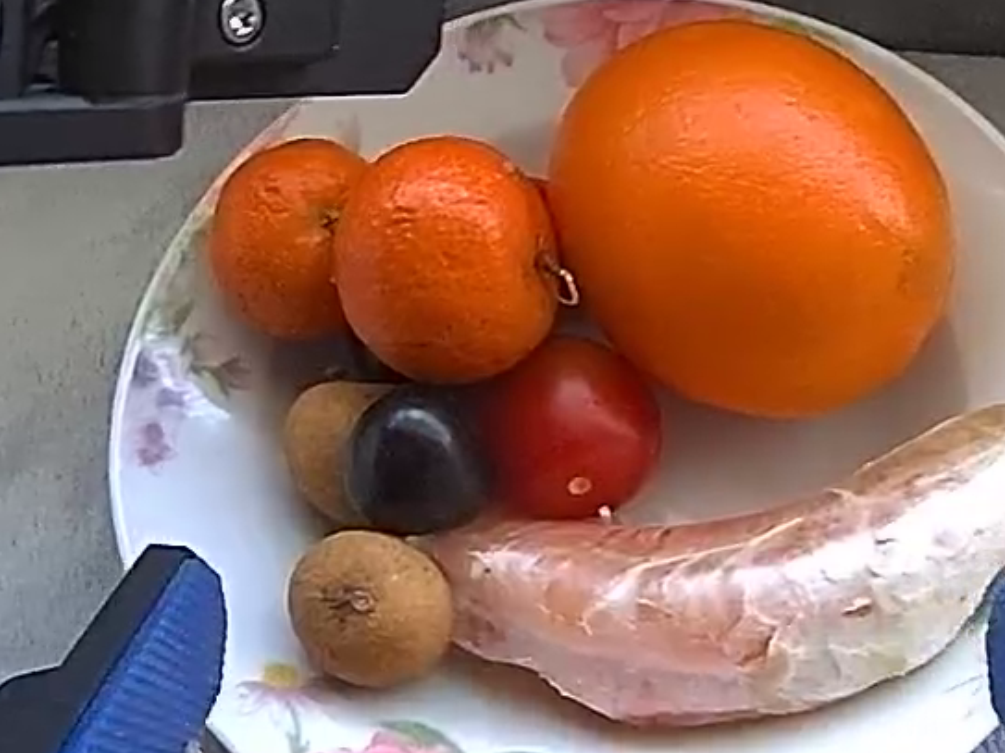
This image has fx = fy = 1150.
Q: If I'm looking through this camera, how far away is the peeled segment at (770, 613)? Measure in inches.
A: 6.2 in
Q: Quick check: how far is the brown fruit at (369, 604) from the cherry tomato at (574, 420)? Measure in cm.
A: 4.7 cm
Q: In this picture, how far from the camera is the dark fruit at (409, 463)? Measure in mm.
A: 181 mm
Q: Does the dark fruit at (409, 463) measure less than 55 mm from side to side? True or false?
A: true
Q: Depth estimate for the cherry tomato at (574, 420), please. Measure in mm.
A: 192 mm
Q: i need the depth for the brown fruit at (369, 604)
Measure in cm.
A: 16.9 cm
